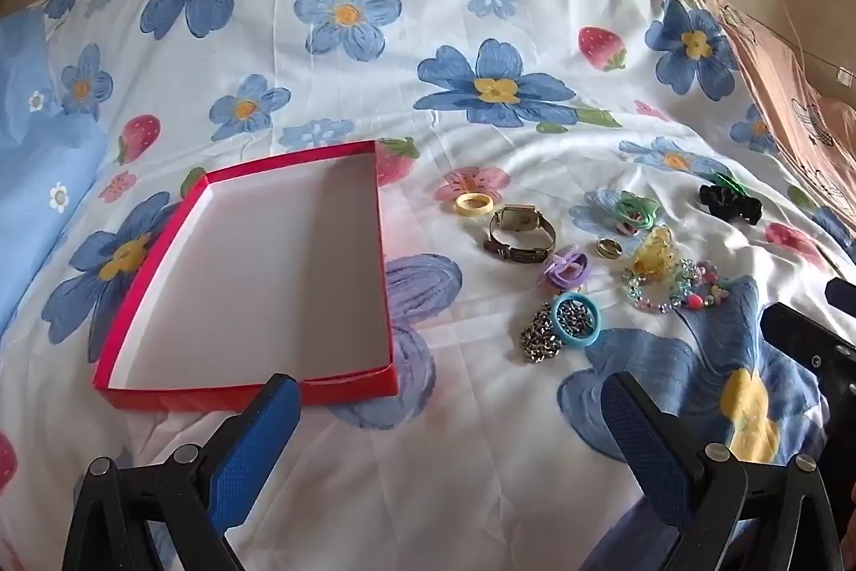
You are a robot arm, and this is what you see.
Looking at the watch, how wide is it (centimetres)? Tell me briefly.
Around 6.0 cm, I'd say.
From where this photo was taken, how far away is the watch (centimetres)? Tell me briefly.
Roughly 32.2 cm from the viewpoint.
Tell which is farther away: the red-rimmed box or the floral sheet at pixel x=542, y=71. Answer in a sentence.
It would be the floral sheet.
